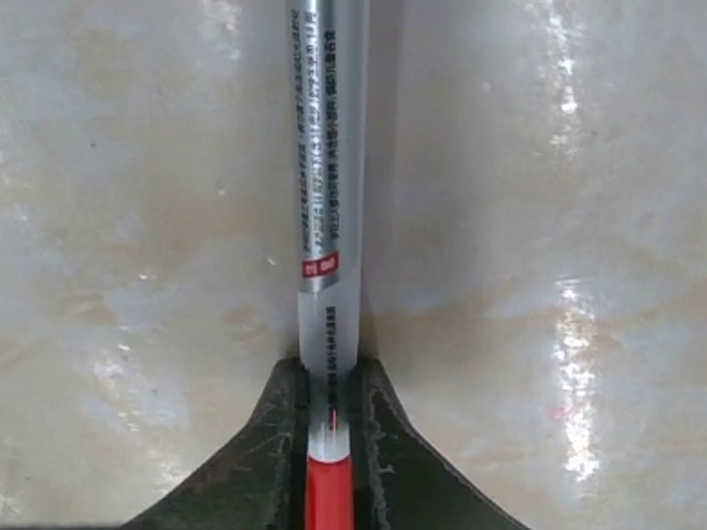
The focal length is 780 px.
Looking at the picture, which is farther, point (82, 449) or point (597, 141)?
point (82, 449)

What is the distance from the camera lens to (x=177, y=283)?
14.0 centimetres

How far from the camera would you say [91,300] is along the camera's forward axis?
5.63 inches

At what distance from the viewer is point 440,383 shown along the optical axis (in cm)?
15.3

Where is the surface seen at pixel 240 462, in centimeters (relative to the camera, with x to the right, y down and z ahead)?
(-1.3, 2.3, 9.1)

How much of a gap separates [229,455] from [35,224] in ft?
0.21

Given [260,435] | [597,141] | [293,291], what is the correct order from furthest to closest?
[293,291] → [597,141] → [260,435]

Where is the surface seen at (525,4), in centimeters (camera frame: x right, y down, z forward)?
(2.4, -3.6, 10.7)

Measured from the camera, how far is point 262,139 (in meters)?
0.12

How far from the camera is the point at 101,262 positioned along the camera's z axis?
0.14 meters

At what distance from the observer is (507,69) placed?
113 millimetres

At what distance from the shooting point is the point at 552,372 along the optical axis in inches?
5.89

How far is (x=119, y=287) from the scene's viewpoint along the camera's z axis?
14.1 cm

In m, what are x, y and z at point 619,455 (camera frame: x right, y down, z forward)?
(0.056, 0.040, 0.164)

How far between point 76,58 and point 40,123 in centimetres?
1.3

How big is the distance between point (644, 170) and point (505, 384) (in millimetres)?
51

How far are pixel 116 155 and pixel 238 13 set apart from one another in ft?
0.10

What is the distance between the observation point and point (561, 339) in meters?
0.14

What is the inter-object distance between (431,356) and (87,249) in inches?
2.58

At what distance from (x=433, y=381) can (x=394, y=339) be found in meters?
0.01

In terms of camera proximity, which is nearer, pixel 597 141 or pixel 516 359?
pixel 597 141

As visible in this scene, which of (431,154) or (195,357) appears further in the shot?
(195,357)

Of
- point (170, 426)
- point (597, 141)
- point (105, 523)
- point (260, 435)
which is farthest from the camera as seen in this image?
point (105, 523)
